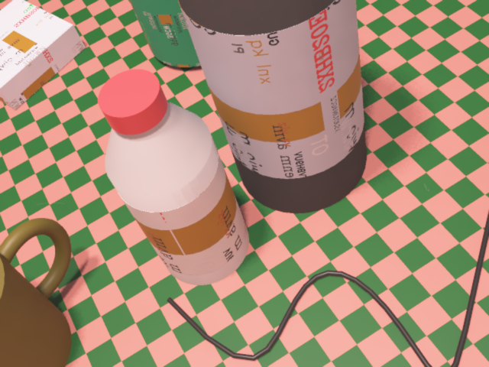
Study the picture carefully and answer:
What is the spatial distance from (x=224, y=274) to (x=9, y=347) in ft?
0.42

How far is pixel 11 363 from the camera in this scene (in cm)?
34.3

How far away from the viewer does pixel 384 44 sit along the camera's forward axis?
48.5cm

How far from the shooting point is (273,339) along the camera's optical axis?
367 mm

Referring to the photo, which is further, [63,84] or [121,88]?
[63,84]

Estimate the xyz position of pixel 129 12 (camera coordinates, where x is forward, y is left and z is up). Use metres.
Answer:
(0.568, 0.102, 0.152)

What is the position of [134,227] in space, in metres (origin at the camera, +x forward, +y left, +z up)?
(0.435, 0.075, -0.030)

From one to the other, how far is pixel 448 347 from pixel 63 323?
0.743ft

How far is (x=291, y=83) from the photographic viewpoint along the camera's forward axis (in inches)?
12.49

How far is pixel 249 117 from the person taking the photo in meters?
0.34

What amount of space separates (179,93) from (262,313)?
19.8 cm

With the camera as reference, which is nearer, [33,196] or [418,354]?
[418,354]

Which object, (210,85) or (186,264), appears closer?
(210,85)

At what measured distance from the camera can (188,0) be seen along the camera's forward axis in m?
0.29

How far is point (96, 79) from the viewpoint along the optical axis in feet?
1.73

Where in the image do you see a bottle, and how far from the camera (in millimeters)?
[172, 180], 315 millimeters

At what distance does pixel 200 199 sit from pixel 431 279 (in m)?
0.14

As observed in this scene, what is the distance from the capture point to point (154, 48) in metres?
0.51
